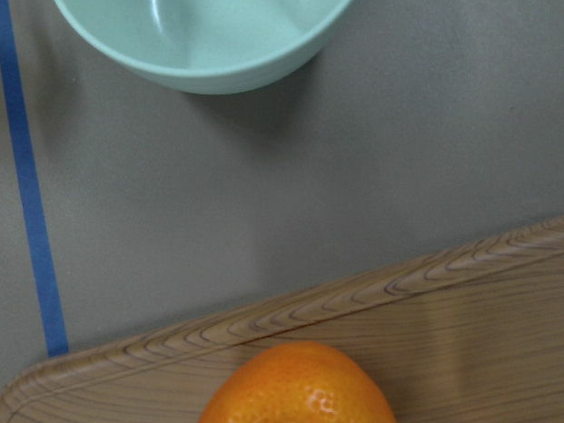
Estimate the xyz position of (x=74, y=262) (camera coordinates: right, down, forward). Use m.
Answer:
(-0.100, 0.025, 0.203)

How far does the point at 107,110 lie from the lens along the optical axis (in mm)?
217

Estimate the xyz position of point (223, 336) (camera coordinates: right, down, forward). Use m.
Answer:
(-0.024, 0.052, 0.177)

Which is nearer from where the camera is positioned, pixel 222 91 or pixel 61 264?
pixel 222 91

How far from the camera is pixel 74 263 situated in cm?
20.2

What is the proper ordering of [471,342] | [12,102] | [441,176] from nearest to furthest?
[471,342], [441,176], [12,102]

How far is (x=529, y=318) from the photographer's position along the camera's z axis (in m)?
0.172

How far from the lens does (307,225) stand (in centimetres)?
19.7

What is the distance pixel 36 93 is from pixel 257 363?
18.4 cm

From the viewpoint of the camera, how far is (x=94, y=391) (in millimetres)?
177

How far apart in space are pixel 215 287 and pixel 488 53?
0.173 m

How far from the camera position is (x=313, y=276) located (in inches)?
7.54

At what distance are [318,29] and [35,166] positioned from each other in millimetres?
156

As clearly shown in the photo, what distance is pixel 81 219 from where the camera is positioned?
20.7 centimetres

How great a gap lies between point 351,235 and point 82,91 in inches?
6.18

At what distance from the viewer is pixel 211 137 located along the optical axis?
0.209 meters

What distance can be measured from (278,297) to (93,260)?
91 mm

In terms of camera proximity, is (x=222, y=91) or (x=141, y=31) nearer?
(x=222, y=91)

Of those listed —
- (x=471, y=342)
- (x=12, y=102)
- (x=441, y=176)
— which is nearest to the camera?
(x=471, y=342)

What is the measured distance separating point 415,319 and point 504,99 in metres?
0.114

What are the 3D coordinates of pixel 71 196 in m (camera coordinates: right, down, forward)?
(-0.104, -0.007, 0.209)

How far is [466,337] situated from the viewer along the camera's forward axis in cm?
17.2

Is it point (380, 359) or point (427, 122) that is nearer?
point (380, 359)
